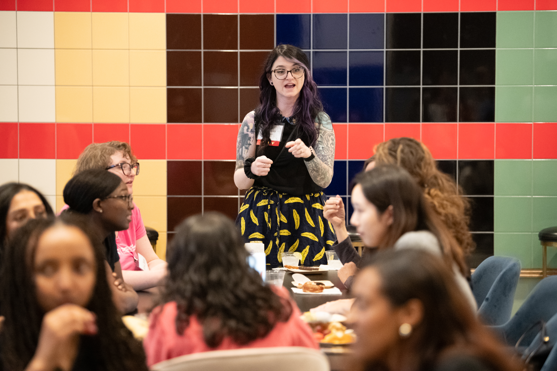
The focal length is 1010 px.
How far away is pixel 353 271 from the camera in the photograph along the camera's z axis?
13.5 feet

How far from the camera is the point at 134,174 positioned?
5.37 metres

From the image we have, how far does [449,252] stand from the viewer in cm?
307

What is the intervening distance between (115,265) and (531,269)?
5.75 m

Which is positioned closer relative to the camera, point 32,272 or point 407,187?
point 32,272

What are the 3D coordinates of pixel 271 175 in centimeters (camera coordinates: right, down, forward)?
(-4, -6, 563)

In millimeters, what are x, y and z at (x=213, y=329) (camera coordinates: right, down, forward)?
(-147, 328, 2295)

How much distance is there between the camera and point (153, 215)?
905cm

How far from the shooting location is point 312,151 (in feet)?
17.6

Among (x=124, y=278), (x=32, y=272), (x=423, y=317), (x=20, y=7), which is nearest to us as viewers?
(x=423, y=317)

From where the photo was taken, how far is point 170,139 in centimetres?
896

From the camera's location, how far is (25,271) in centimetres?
214

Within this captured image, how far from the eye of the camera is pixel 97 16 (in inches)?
347

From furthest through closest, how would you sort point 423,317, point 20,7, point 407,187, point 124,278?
point 20,7, point 124,278, point 407,187, point 423,317

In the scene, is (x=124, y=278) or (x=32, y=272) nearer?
(x=32, y=272)

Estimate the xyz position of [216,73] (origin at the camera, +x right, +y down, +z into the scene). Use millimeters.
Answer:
(-549, -988, 8922)

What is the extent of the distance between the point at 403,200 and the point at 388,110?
230 inches

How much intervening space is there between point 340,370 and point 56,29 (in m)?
6.65

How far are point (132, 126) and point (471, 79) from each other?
3013mm

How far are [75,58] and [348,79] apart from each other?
2405 mm

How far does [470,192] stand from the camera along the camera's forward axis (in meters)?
8.92

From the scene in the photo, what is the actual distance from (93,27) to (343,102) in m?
2.29

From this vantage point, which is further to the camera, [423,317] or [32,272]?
[32,272]
